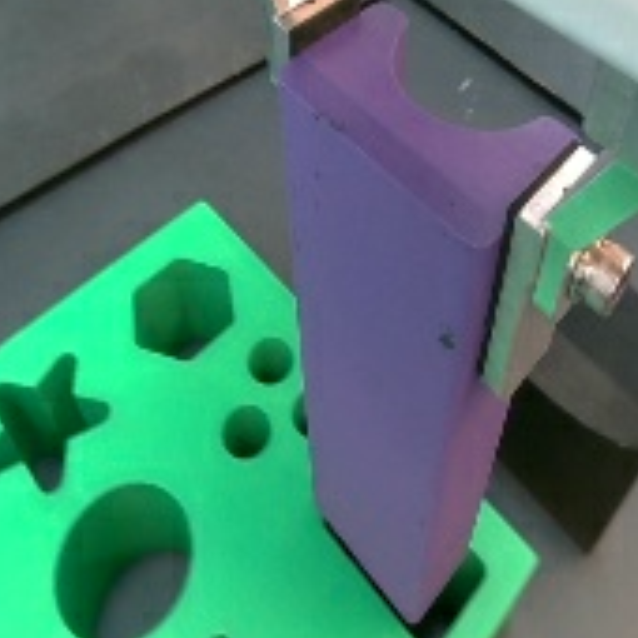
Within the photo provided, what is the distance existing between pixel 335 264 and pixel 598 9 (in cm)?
8.4

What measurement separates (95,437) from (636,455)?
23.4 centimetres

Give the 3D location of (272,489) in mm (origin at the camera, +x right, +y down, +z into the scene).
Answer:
(-20, 55, 250)

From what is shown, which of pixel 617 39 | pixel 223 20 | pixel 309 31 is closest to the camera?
pixel 617 39

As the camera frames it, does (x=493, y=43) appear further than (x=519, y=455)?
Yes

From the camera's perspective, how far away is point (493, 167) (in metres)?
0.115

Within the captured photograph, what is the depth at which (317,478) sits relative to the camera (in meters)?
0.223

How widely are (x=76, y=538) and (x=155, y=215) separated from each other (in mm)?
206

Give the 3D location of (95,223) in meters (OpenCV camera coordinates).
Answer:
(-0.148, -0.047, 0.412)

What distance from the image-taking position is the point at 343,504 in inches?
8.39

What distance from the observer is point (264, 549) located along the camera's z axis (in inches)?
9.33

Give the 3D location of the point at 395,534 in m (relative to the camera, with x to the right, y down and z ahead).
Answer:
(0.025, 0.053, 0.188)

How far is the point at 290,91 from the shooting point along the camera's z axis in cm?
13.1

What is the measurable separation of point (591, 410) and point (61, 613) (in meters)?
0.273

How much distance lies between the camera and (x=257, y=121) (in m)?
0.470

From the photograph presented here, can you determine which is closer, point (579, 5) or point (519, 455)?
point (579, 5)

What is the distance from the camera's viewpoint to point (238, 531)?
0.241 m

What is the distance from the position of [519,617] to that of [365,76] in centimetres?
21.8

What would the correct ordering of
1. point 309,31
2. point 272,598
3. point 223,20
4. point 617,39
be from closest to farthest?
1. point 617,39
2. point 309,31
3. point 272,598
4. point 223,20

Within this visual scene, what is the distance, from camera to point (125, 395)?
0.276m

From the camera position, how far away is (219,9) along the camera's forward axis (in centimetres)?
49.1

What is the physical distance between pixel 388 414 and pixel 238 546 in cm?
10.8

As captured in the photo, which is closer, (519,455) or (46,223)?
(519,455)
